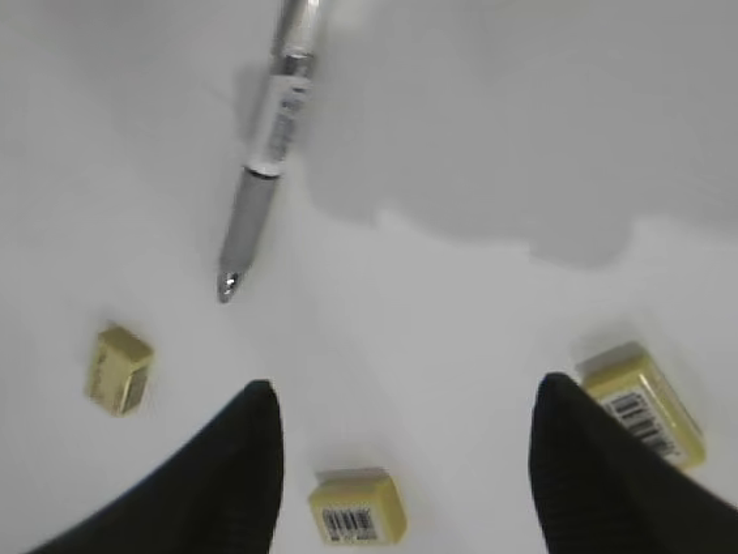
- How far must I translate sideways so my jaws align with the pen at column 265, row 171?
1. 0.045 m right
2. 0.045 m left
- 2
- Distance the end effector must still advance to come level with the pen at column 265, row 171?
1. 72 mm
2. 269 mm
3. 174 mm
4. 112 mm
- 4
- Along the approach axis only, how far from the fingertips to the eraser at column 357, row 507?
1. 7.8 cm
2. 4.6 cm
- 1
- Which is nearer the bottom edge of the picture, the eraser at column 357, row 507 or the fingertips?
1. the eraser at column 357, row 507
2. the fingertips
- 1
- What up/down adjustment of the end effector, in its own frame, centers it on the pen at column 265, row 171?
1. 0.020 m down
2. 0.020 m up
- 2
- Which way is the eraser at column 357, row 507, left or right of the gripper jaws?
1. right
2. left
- 2
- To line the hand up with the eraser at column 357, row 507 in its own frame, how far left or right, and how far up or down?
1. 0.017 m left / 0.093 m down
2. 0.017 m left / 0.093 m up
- 1
